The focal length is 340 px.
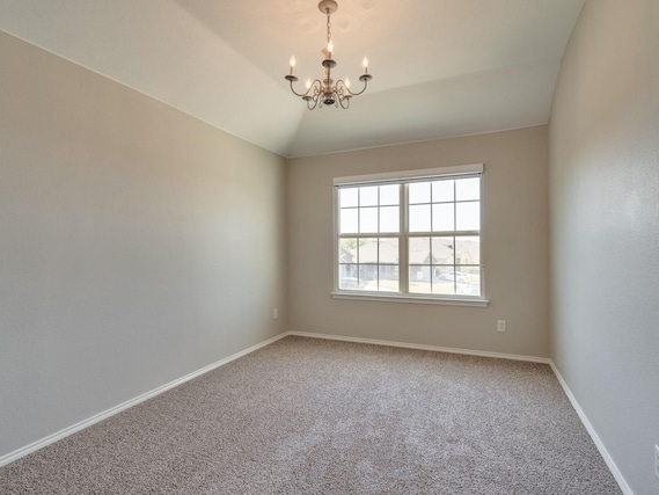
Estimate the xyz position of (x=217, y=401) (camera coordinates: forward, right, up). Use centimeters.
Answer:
(267, -88, -121)

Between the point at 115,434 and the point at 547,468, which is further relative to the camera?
the point at 115,434

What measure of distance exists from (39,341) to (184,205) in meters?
1.47

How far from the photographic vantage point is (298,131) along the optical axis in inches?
164

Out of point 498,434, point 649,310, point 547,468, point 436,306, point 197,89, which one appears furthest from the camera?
point 436,306

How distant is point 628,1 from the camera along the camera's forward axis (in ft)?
5.16

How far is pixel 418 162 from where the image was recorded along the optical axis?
13.0ft

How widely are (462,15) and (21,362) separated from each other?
3.63 m

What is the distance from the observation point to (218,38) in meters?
2.61

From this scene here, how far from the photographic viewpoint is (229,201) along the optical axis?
366 centimetres

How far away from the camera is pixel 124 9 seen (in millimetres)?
2164

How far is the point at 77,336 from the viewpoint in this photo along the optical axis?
7.57ft

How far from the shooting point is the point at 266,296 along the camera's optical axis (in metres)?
4.26

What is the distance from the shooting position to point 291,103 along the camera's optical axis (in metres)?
3.71

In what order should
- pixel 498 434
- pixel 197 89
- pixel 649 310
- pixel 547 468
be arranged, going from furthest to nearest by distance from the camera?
1. pixel 197 89
2. pixel 498 434
3. pixel 547 468
4. pixel 649 310

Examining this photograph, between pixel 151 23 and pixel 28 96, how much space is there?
89 cm

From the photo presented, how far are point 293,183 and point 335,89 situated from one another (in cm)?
256

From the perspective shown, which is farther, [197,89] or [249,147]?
[249,147]

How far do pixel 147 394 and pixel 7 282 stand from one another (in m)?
1.32

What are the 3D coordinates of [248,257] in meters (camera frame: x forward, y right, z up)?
(3.94, -0.94, -0.12)

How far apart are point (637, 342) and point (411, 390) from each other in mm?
1715

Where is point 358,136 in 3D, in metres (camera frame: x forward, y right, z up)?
(4.04, 0.35, 1.33)

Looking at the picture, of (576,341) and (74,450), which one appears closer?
(74,450)
